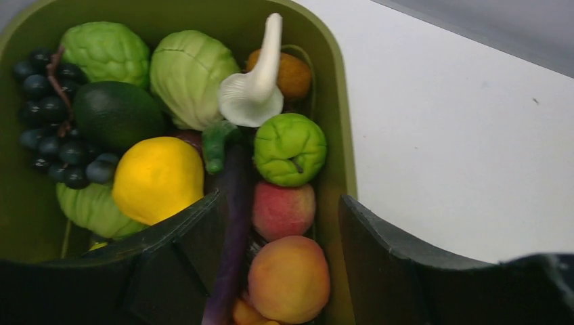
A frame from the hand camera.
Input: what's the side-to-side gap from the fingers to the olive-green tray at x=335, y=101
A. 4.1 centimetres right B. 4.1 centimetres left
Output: A
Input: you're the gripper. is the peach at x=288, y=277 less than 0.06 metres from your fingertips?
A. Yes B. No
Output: B
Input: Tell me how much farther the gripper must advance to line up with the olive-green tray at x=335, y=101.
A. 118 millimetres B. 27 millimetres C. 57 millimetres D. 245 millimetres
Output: A
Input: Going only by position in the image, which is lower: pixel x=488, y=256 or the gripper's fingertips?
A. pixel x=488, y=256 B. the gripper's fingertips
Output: A
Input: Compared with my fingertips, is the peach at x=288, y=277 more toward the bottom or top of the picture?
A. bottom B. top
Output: A
